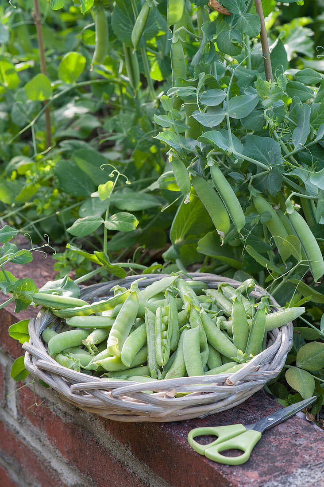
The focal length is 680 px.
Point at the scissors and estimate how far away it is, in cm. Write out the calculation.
Position in the image: (240, 434)
Opposite edges: (198, 452), (316, 399)
Apparent size = √((316 − 198)² + (452 − 399)²) = 129 px
True size ≈ 13.1 cm
Distance = focal length × true size ÷ apparent size = 680 × 13.1 ÷ 129 = 69.1 cm
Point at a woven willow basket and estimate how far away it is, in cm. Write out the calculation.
Position in the image: (163, 389)
Opposite edges: (27, 368), (278, 372)
Apparent size = √((278 − 27)² + (372 − 368)²) = 251 px
True size ≈ 25.8 cm
Distance = focal length × true size ÷ apparent size = 680 × 25.8 ÷ 251 = 69.9 cm
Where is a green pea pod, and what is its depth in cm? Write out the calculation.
Position in the image: (275, 319)
Opposite edges: (227, 329), (304, 312)
Apparent size = √((304 − 227)² + (329 − 312)²) = 79 px
True size ≈ 9.0 cm
Distance = focal length × true size ÷ apparent size = 680 × 9.0 ÷ 79 = 77.5 cm
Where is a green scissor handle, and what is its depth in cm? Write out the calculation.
Position in the image: (214, 432)
Opposite edges: (188, 442), (244, 427)
Apparent size = √((244 − 188)² + (442 − 427)²) = 58 px
True size ≈ 5.9 cm
Distance = focal length × true size ÷ apparent size = 680 × 5.9 ÷ 58 = 69.2 cm
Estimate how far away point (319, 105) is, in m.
0.82
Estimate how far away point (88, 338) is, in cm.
79.4
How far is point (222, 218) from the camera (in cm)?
81.0
